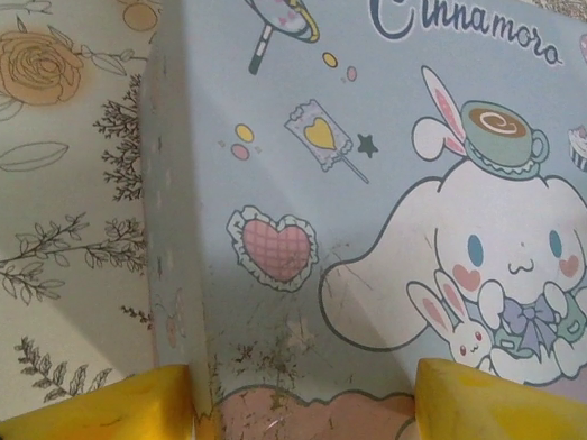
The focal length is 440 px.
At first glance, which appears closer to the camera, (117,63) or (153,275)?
(153,275)

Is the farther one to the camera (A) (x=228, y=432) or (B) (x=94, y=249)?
(B) (x=94, y=249)

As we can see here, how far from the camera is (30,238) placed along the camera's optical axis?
0.132 m

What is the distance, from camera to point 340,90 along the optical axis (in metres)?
0.105

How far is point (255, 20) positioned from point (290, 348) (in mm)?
72

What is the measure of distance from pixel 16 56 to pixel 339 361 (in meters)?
0.139

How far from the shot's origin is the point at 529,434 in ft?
0.234

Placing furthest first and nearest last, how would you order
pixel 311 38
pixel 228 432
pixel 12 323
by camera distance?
pixel 12 323
pixel 311 38
pixel 228 432

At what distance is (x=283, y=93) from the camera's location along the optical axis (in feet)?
0.321

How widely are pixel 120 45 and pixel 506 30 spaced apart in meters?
0.132

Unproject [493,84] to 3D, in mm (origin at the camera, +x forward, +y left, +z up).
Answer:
(130, -60, 41)

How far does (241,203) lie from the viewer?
0.290 ft

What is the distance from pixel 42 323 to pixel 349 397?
0.311 feet

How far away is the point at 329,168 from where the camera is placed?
99 millimetres

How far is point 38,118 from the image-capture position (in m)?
0.141

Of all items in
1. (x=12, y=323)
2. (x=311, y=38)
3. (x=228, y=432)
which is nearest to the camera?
(x=228, y=432)

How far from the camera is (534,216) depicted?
127mm

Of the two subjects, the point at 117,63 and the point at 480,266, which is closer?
the point at 480,266

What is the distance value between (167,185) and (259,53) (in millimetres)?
39

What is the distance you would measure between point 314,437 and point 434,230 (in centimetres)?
5.6

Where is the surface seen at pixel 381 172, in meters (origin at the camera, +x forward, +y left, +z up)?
(0.106, -0.021, 0.012)

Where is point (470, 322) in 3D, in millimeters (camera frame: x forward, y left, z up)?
(108, -44, -26)

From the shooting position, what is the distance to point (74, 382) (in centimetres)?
12.9
